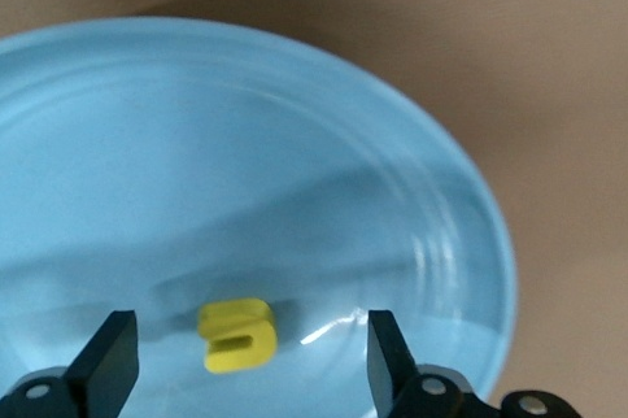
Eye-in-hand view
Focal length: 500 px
| lateral move to align with the blue plate @ (x=61, y=160) | 5.0 cm left |
| the blue plate @ (x=61, y=160) above/below tool axis (wrist cam) | 5.9 cm up |
